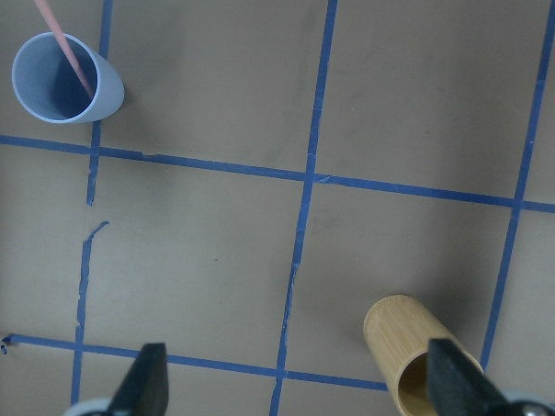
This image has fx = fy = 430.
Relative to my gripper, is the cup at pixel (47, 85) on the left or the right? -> left
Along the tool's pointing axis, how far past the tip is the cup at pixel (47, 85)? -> about 10.9 inches
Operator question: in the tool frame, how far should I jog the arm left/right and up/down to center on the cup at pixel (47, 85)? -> 8.9 inches left; 5.4 inches up
